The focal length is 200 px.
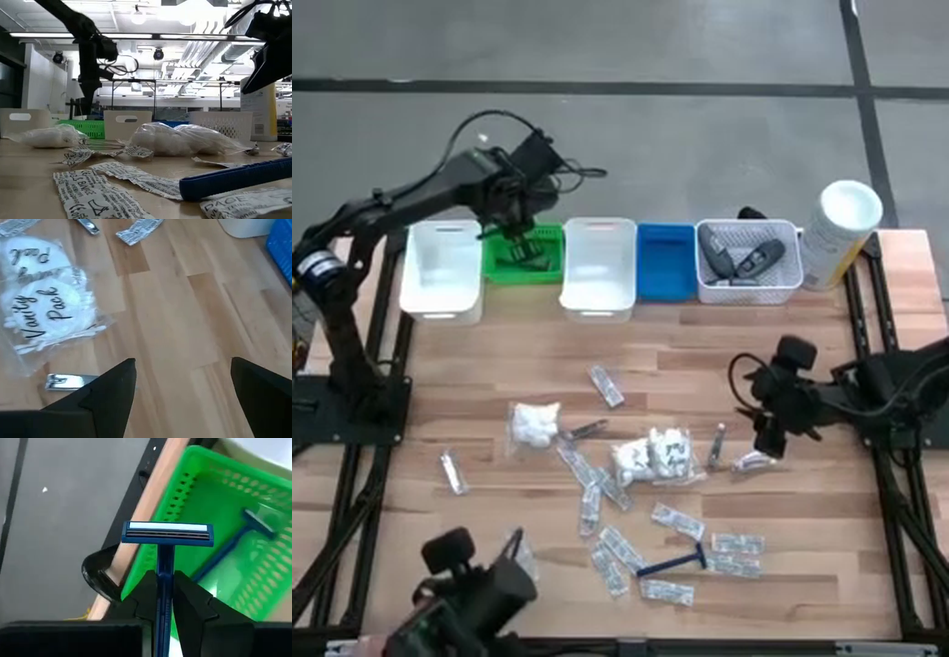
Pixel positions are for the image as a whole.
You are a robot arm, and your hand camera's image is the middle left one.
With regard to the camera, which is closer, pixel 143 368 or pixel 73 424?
pixel 73 424

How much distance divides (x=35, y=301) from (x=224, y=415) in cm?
21.1

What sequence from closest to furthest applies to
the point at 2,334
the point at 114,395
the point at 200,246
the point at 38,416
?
the point at 38,416
the point at 114,395
the point at 2,334
the point at 200,246

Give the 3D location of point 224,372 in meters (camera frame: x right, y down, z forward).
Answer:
(0.086, 0.048, 0.213)

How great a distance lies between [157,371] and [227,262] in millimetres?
187

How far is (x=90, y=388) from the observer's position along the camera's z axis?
73 mm

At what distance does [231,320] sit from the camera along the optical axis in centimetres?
24.0

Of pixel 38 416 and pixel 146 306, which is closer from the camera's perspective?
pixel 38 416

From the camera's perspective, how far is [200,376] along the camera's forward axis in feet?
0.69

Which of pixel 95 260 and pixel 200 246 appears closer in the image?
pixel 95 260

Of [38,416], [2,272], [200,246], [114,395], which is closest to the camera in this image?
[38,416]

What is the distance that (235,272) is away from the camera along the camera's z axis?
0.894 feet

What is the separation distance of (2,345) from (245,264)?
0.31 m

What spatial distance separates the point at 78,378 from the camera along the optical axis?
19.7cm

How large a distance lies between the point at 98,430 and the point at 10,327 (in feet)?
0.57

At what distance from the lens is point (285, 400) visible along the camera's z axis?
6.0 cm

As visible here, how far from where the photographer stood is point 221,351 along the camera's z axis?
0.22 metres

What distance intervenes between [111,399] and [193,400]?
14.8 cm

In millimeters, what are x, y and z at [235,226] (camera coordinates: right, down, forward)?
(132, -150, 286)

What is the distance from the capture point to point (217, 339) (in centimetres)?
22.9

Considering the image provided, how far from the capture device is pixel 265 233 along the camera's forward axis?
11.77 inches

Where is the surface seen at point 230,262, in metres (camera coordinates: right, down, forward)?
(0.121, -0.095, 0.280)

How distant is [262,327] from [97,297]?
0.20 metres
